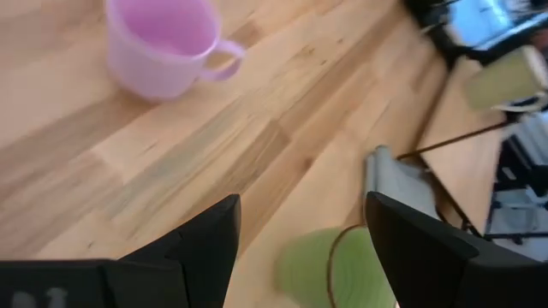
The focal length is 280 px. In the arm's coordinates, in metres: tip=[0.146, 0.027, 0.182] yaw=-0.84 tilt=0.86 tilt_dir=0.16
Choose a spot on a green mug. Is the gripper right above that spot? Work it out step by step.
Green mug: at (330, 272)
Where the gripper would land: (180, 235)
Gap right in the image ≈ 0.097 m
Gap up in the image ≈ -0.032 m
Image right, in the arm's axes = (cos(yaw), sin(yaw)) = (cos(-0.84), sin(-0.84)) = (0.667, -0.745)
Image up, in the arm's axes = (-sin(yaw), cos(yaw)) = (0.745, 0.667)
Move = gap right × image right + gap up × image up = 0.097 × (0.667, -0.745) + (-0.032) × (0.745, 0.667) = (0.041, -0.094) m
Target = tip + move = (0.146, 0.027) + (0.041, -0.094) = (0.187, -0.067) m
Distance to move = √(0.041² + (-0.094)²) = 0.103 m
Lined up (within 0.02 m)? 0.103 ≥ 0.02, so no
